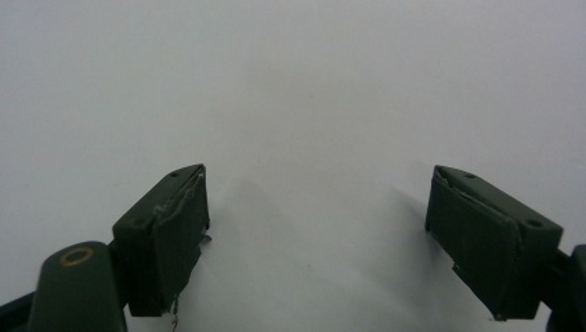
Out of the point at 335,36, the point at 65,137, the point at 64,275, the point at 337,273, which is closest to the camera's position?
the point at 64,275

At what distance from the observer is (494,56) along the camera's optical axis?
0.15m

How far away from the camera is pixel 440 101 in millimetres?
135

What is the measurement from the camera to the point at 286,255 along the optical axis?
102 millimetres

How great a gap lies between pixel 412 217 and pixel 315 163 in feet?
0.13

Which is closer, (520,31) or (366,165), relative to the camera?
(366,165)

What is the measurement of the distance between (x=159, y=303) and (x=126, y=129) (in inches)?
3.37

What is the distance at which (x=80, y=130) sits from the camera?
4.90 inches

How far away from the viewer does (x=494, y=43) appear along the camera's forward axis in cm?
15.6

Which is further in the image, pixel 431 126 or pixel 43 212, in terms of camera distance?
pixel 431 126

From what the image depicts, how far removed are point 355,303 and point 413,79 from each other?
10.3cm

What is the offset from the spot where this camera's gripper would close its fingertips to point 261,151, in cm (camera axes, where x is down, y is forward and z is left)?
(-1.2, 0.9, 2.1)

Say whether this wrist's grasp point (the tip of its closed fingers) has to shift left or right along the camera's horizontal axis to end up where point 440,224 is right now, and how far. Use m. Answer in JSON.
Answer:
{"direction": "right", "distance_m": 0.032}

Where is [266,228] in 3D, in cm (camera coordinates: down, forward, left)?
(2.2, 10.6, 0.9)

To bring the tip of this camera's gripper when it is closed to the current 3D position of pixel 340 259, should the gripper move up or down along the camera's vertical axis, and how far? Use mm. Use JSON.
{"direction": "down", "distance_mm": 25}

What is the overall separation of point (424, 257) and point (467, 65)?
0.332 ft

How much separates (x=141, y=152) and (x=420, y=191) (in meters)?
0.11

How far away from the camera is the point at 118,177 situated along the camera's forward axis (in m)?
0.12

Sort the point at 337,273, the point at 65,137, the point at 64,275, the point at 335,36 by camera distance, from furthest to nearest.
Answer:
the point at 335,36
the point at 65,137
the point at 337,273
the point at 64,275

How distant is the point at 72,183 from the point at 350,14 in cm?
15.6

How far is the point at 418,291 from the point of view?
9.7cm

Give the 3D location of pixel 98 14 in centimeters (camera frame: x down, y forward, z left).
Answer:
(-8.2, 16.1, 10.5)

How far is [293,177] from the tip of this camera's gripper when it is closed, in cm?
0.9

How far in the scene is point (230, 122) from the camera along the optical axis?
0.13m

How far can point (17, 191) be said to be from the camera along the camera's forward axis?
0.364 ft

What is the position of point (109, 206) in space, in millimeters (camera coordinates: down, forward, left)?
(15, 109, 67)
